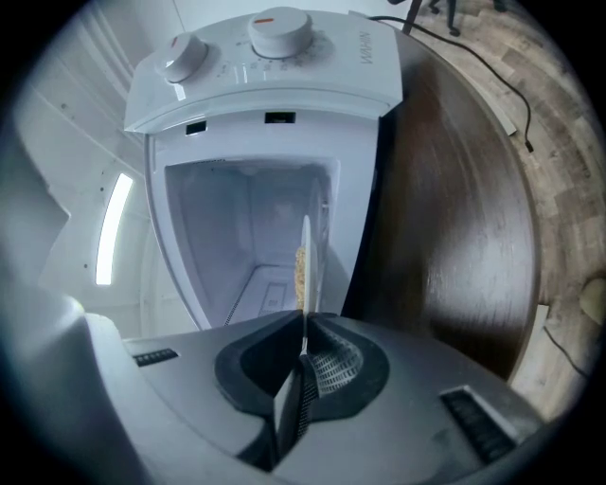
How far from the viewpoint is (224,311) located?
9.58 inches

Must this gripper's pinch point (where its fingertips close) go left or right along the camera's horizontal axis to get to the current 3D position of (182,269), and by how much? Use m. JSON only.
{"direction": "left", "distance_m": 0.152}

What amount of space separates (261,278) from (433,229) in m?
0.413

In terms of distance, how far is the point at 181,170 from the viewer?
0.407 ft

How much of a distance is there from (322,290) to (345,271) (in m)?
0.035

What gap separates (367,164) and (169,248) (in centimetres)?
23.6

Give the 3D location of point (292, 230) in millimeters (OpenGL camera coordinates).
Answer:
(-33, 25, -417)

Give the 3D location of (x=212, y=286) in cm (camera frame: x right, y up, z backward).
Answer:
(-15.3, -8.0, -21.1)

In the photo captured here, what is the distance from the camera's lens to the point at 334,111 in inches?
3.53

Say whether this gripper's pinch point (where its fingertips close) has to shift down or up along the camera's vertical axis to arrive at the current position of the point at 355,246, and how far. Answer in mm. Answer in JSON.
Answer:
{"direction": "up", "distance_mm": 45}

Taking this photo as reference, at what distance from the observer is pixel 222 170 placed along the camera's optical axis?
0.217 m

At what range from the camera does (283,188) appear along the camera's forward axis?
0.362 metres

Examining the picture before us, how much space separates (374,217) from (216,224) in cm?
24.0

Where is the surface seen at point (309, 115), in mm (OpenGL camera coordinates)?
(4, 98, -92)

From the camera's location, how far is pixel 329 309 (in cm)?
17.1

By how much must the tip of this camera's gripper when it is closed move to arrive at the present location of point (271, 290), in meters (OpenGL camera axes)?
(-0.083, -0.090, -0.275)

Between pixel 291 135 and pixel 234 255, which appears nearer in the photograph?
pixel 291 135

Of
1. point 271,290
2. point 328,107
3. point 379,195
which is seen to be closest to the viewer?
point 328,107

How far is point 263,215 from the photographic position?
391 millimetres

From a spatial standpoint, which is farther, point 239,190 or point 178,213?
point 239,190

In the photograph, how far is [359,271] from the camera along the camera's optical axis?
164 mm

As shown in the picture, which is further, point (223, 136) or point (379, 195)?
point (379, 195)

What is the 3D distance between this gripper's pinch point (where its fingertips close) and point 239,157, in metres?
0.137

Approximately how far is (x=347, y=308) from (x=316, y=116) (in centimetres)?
22.1

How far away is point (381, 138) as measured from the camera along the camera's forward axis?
11.0 cm

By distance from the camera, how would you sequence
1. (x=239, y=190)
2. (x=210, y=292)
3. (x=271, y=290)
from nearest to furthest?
(x=210, y=292) < (x=239, y=190) < (x=271, y=290)
